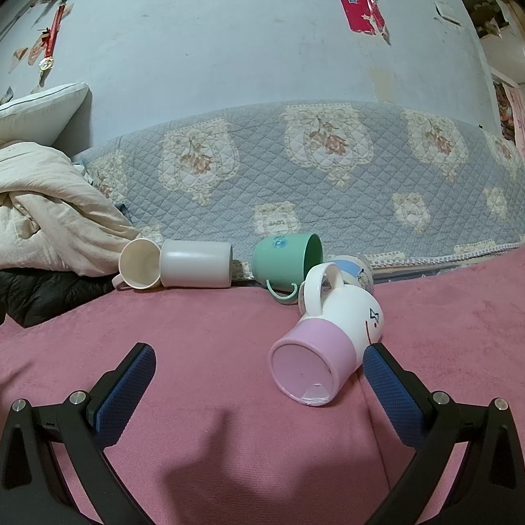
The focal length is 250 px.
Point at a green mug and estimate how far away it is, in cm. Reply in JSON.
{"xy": [284, 260], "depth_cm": 33.8}
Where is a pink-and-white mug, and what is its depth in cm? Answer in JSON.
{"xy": [324, 347], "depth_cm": 16.3}
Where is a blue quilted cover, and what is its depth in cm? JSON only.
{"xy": [321, 177], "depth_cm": 47.0}
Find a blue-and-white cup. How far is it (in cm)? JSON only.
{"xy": [357, 272], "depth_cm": 28.4}
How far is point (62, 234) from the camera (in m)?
0.309
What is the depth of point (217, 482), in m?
0.116
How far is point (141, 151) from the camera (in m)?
0.510
